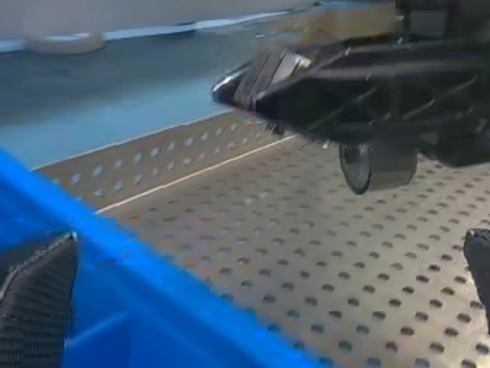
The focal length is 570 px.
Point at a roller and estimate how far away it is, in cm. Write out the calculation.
Position in the image: (380, 162)
Endpoints: (343, 170), (416, 162)
Span in pixels = √((416 − 343)² + (170 − 162)²) = 73 px
Real span ≈ 2.9 cm
Depth = focal length × real span ÷ span in pixels = 570 × 2.9 ÷ 73 = 22.6 cm
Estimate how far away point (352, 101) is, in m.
0.157
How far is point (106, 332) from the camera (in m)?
0.195
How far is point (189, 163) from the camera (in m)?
0.391
